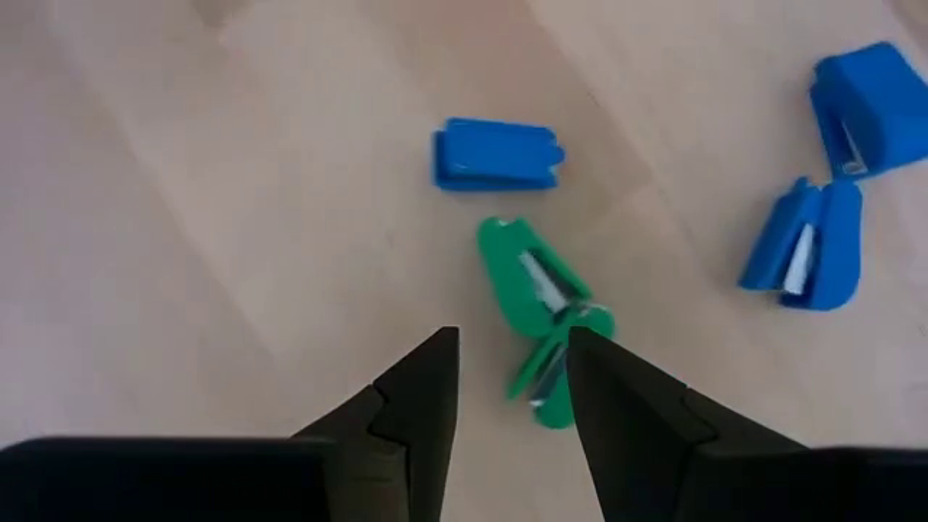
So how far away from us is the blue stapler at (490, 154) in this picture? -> about 138 mm
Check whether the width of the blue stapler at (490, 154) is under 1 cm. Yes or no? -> no
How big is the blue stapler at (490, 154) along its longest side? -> about 40 mm
